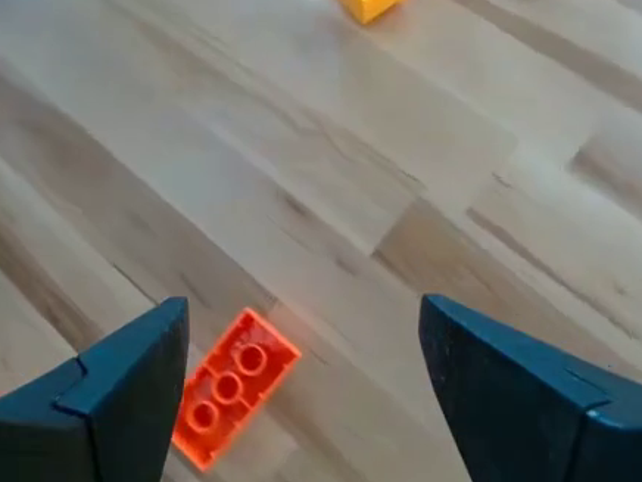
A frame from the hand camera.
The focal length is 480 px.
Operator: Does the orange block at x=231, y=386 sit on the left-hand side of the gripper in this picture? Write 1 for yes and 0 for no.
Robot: 1
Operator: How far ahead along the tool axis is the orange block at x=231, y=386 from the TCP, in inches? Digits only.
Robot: 3.0
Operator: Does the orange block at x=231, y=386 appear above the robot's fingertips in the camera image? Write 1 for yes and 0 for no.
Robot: 0
